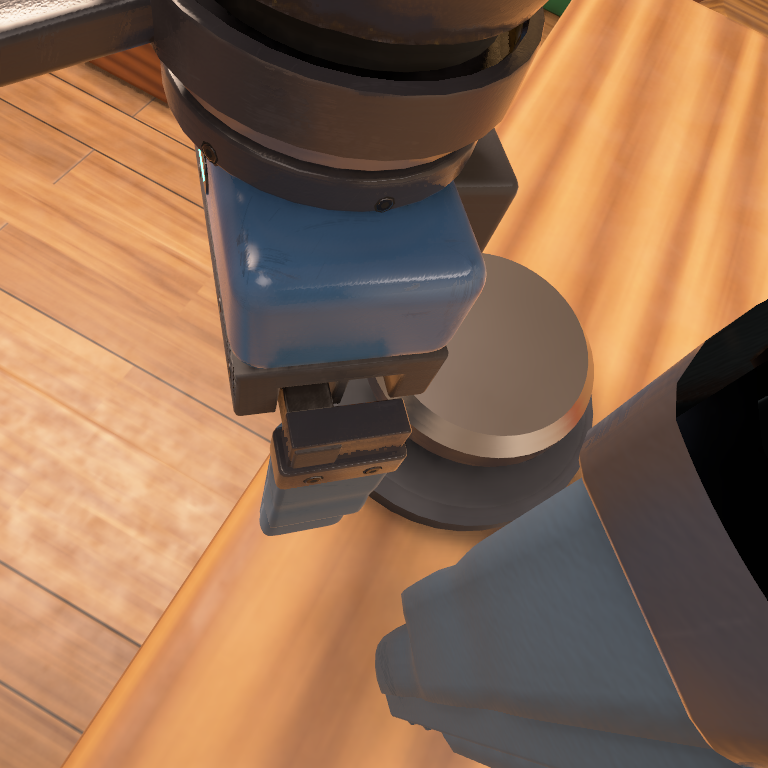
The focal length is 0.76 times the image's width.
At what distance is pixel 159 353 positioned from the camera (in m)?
1.145

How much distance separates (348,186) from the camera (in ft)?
0.336

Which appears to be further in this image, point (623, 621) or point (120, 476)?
point (120, 476)

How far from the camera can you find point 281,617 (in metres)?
0.259

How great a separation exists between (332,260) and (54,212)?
1370 millimetres

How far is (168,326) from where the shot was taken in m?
1.173

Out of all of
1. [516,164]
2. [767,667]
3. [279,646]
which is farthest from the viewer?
[516,164]

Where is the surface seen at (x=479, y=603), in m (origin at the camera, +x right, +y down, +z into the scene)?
(0.007, 0.015, 0.040)

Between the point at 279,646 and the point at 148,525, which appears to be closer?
the point at 279,646

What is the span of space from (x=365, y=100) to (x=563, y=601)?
76 millimetres

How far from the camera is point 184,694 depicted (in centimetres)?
24.0

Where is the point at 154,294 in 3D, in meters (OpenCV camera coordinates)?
(-0.465, -0.181, 1.199)

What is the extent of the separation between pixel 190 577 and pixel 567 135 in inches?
15.20

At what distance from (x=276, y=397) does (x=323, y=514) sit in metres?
0.061

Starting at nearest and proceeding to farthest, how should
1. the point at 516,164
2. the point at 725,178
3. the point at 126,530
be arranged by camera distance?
the point at 516,164
the point at 725,178
the point at 126,530

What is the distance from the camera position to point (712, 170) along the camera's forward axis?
44.4 cm

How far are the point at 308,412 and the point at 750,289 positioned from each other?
14.92 inches

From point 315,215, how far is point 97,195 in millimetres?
1373

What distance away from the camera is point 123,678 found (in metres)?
0.249

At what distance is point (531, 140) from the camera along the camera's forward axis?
0.424 meters

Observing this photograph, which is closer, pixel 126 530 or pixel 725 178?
pixel 725 178

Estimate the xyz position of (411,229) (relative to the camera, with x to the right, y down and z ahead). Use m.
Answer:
(0.005, -0.029, 0.111)

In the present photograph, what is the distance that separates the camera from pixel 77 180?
1.288 m
